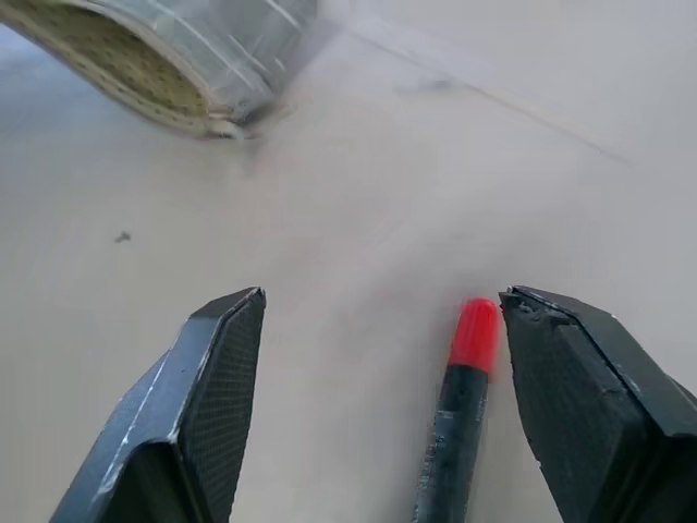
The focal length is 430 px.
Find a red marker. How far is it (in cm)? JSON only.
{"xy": [463, 372], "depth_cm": 15.8}
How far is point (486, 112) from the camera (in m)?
0.255
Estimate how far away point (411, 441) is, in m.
0.156
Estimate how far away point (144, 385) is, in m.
0.064
